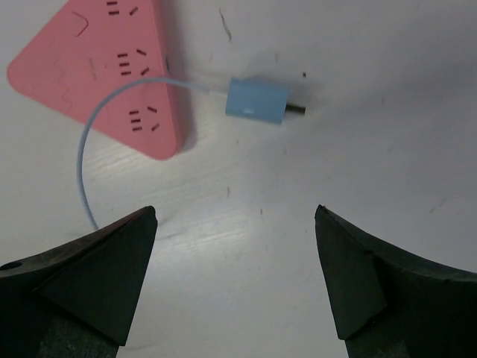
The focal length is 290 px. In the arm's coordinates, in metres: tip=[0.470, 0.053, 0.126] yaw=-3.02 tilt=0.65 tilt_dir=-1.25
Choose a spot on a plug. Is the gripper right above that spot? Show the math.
Plug: at (254, 100)
Spot straight below the gripper: (257, 169)
Gap right in the image ≈ 0.002 m
Gap up in the image ≈ 0.057 m
Image right, in the arm's axes = (cos(yaw), sin(yaw)) = (cos(-3.02), sin(-3.02)) = (-0.993, -0.121)
Image up, in the arm's axes = (-sin(yaw), cos(yaw)) = (0.121, -0.993)
Move = gap right × image right + gap up × image up = 0.002 × (-0.993, -0.121) + 0.057 × (0.121, -0.993) = (0.005, -0.057) m
New position = tip + move = (0.470, 0.053) + (0.005, -0.057) = (0.475, -0.004) m
Distance to move = √(0.005² + (-0.057)²) = 0.057 m
Lined up (within 0.02 m)? 0.057 ≥ 0.02, so no
